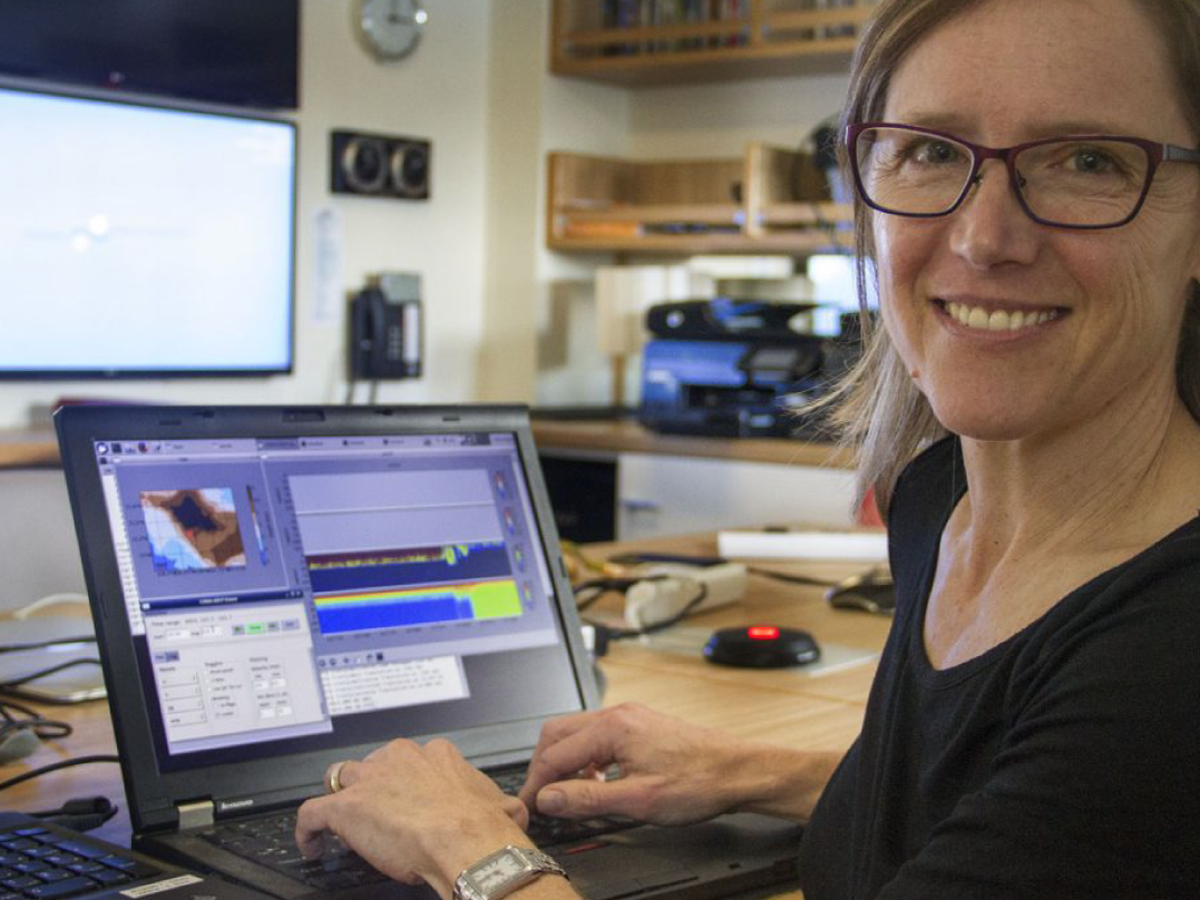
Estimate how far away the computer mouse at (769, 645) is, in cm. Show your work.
Endpoints: (704, 647), (820, 647)
Actual span ≈ 13.2 cm
Span in the image = 820 - 704 = 116 px
Focal length ≈ 1620 px
Distance = focal length * actual span / span in the image = 1620 * 13.2 / 116 = 184.3 cm
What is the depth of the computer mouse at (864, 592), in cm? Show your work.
Endpoints: (827, 594), (894, 594)
Actual span ≈ 9.1 cm
Span in the image = 894 - 827 = 67 px
Distance = focal length * actual span / span in the image = 1620 * 9.1 / 67 = 220.0 cm
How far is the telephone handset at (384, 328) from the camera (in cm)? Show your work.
Endpoints: (384, 272), (384, 382)
Actual span ≈ 32.6 cm
Span in the image = 382 - 272 = 110 px
Distance = focal length * actual span / span in the image = 1620 * 32.6 / 110 = 480.1 cm
